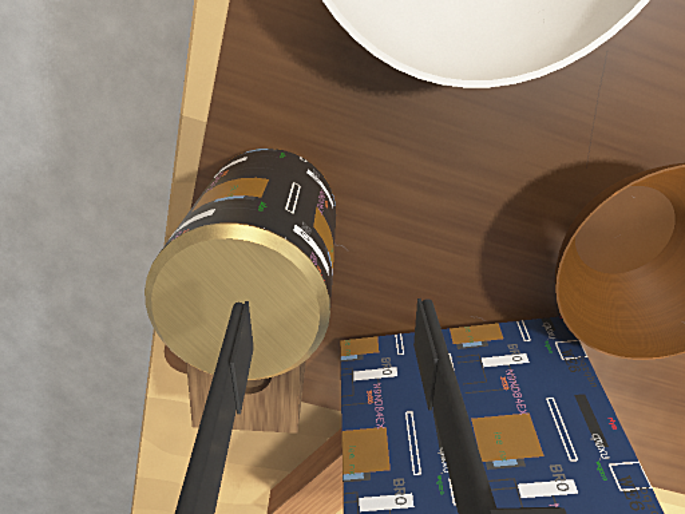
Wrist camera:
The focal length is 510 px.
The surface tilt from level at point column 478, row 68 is 73°.
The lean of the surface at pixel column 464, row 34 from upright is 47°.
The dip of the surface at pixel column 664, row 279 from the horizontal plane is 55°.
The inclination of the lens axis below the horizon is 62°.
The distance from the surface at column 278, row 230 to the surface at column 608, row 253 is 21 cm.
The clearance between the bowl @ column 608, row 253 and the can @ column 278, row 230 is 11 cm.
